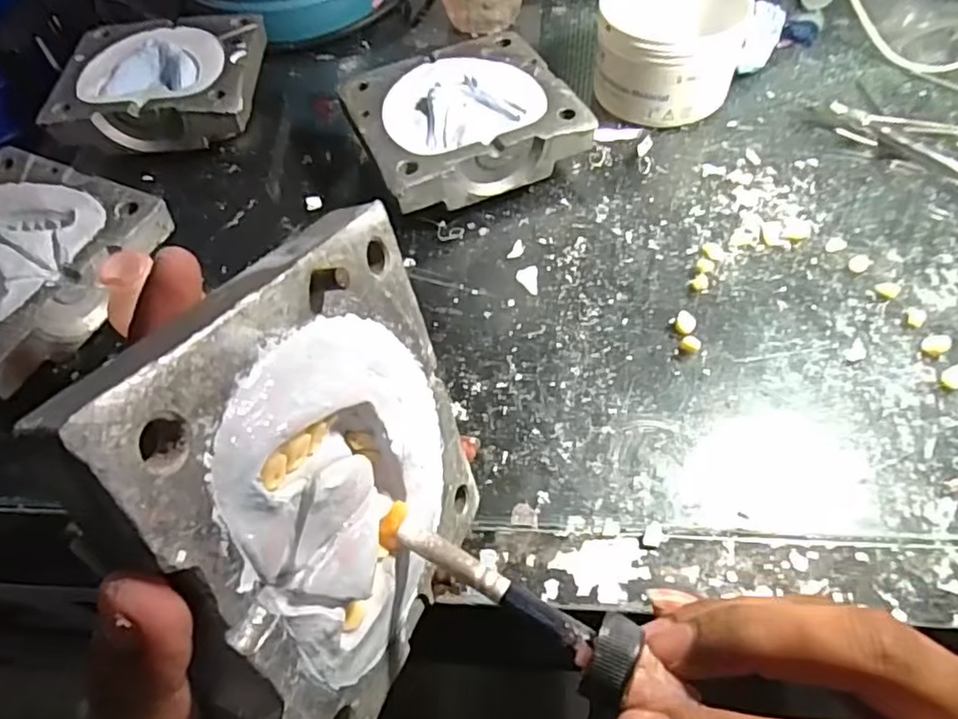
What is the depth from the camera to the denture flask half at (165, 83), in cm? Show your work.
Edge pixels: (53, 86), (256, 86)
Physical size across the line of sight ≈ 13.8 cm
Apparent size = 256 − 53 = 203 px
Focal length ≈ 630 px
Depth = focal length × physical size ÷ apparent size = 630 × 13.8 ÷ 203 = 42.8 cm
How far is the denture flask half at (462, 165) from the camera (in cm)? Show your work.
Edge pixels: (370, 155), (569, 86)
Physical size across the line of sight ≈ 13.1 cm
Apparent size = √((569 − 370)² + (155 − 86)²) = 211 px
Depth = focal length × physical size ÷ apparent size = 630 × 13.1 ÷ 211 = 39.1 cm
